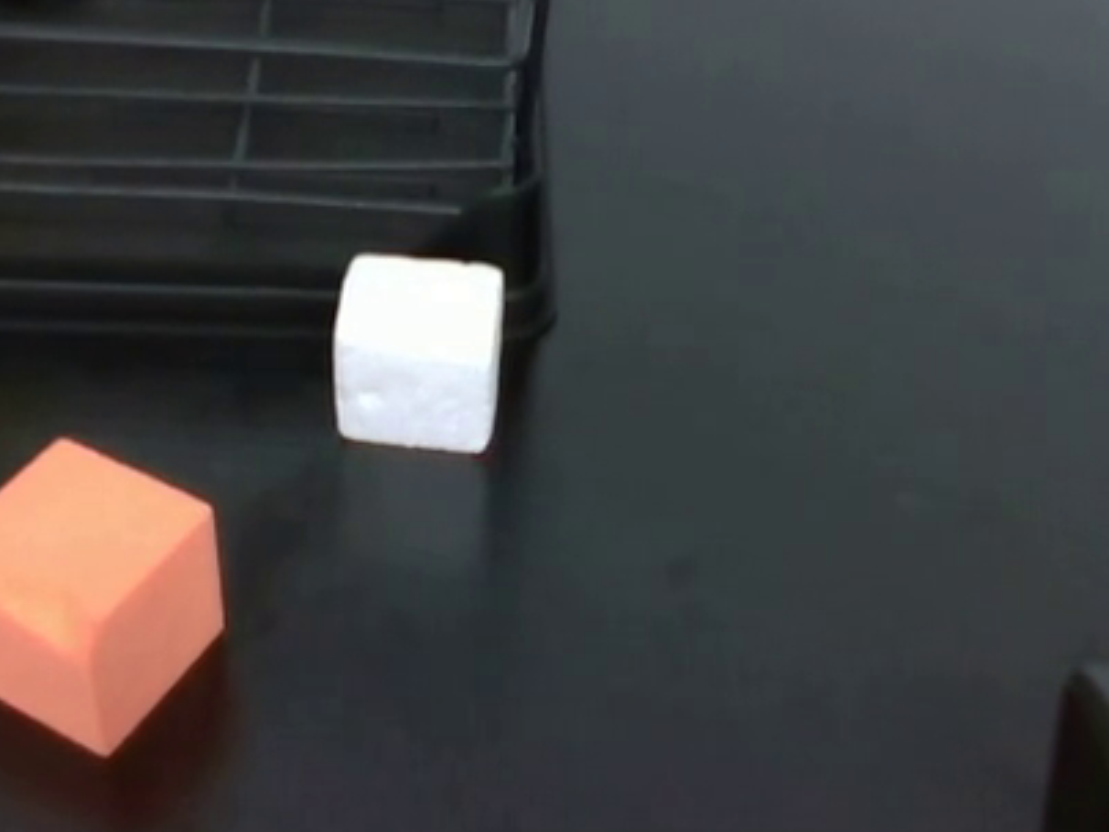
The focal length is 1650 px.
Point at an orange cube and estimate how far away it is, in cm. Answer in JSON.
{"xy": [83, 591], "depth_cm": 25.8}
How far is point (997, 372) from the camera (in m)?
0.366
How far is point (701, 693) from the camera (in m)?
0.292
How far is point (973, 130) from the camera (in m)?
0.437
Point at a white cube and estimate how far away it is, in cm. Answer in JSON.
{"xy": [424, 352], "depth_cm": 31.7}
